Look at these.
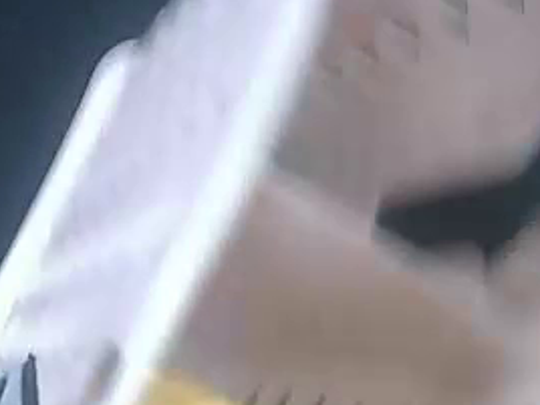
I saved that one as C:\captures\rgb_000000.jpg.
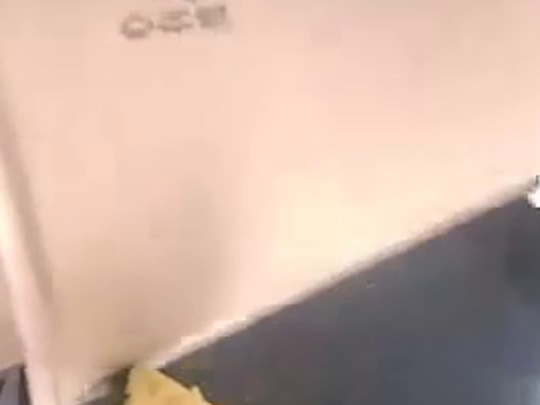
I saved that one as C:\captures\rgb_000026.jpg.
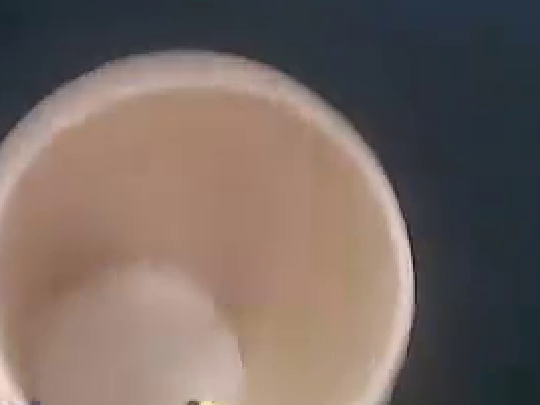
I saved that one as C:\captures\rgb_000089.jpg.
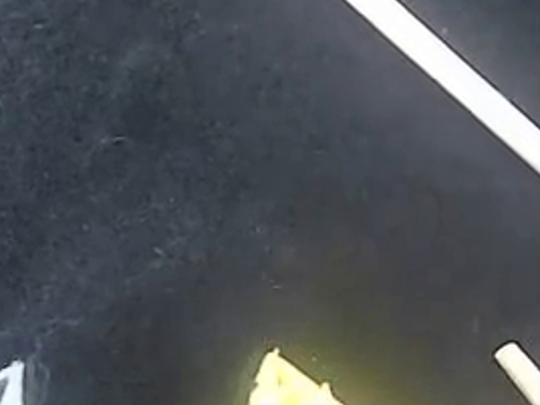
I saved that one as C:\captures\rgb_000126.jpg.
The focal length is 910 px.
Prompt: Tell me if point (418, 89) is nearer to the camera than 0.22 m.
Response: Yep.

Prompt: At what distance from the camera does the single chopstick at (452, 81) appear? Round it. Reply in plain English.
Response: Looks like 0.18 m.

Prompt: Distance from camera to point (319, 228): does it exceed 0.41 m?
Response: Nope.

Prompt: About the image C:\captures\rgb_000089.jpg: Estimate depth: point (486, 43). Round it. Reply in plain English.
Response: 0.45 m or so.

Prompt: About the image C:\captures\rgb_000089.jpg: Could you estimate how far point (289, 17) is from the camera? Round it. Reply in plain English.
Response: 0.43 m.

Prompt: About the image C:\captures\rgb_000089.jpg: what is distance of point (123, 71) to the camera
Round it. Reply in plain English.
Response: Roughly 0.39 m.

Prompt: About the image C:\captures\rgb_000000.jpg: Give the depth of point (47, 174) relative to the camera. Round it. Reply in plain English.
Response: Approximately 0.31 m.

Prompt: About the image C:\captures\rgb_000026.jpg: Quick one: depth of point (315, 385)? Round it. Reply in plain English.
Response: Looks like 0.21 m.

